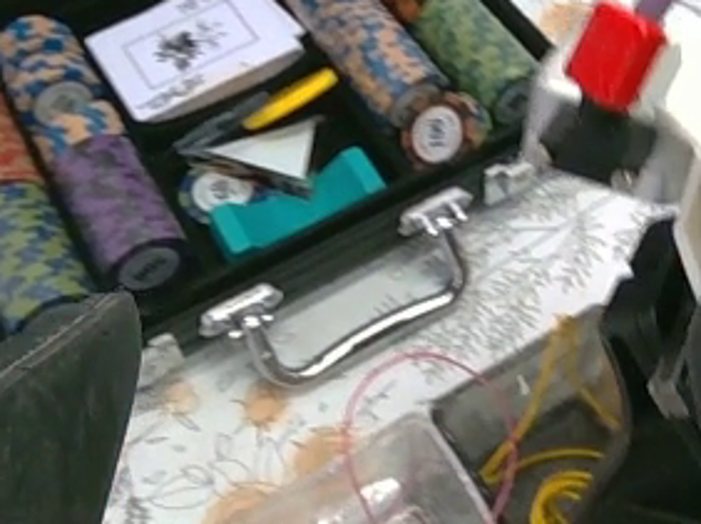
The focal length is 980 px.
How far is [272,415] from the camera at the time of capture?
41.6 cm

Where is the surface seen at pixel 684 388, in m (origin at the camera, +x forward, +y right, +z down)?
(0.213, 0.074, 0.028)

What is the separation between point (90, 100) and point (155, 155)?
39 millimetres

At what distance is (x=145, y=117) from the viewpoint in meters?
0.47

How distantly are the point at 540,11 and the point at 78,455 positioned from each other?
0.46m

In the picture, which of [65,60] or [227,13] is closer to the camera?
[65,60]

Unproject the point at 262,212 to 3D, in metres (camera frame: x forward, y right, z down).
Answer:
(0.435, -0.038, -0.022)

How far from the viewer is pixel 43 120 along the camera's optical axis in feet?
1.51

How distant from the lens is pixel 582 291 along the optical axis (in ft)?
1.43

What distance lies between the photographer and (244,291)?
41.1cm

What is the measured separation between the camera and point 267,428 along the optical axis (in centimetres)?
41.4

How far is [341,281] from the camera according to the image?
448 mm

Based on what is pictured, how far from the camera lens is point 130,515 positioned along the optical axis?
0.40 metres

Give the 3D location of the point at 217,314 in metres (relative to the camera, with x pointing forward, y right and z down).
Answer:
(0.405, -0.053, 0.021)

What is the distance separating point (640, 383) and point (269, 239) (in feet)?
0.70

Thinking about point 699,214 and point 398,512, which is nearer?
point 699,214

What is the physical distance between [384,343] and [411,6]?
0.573 feet

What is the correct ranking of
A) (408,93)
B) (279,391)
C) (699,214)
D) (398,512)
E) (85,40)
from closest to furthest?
(699,214) → (398,512) → (279,391) → (408,93) → (85,40)

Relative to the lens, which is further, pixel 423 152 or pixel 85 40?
pixel 85 40

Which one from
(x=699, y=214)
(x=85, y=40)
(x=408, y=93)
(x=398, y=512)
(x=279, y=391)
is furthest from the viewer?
(x=85, y=40)

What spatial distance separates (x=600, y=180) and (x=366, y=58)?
0.864 feet

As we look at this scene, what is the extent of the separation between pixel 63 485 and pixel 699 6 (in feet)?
1.63

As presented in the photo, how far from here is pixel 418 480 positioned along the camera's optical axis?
1.266 ft
